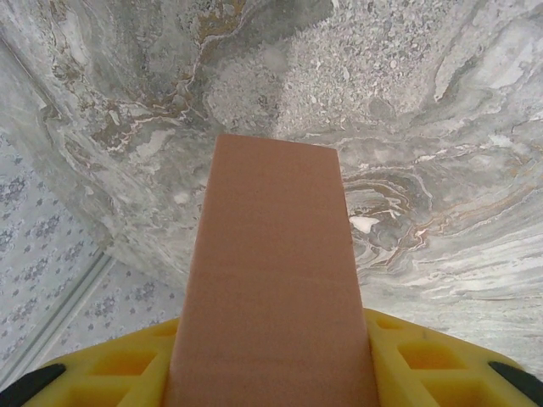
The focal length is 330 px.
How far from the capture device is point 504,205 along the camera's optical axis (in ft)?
0.547

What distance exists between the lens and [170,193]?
0.326 meters

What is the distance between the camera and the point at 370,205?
21.2 cm

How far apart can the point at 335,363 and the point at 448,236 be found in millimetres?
165

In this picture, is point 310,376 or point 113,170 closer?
point 310,376

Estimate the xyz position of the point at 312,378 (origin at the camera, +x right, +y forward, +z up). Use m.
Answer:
(0.008, 0.068, -0.036)

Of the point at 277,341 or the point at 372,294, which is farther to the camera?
the point at 372,294

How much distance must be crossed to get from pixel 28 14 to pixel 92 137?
0.115 metres

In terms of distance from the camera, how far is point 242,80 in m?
0.173

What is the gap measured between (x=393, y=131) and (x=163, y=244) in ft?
1.301

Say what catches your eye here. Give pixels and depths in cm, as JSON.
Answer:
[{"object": "paper box", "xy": [276, 255], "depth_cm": 8.4}]

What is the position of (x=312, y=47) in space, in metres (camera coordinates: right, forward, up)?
(0.017, 0.143, 0.068)

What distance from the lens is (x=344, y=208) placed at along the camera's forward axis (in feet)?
0.312

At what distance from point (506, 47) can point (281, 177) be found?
92 mm

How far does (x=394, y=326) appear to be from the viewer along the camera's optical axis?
7.9cm

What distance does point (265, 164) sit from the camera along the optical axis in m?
0.101

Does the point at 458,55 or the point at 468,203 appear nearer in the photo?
the point at 458,55

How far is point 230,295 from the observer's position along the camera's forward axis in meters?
0.077
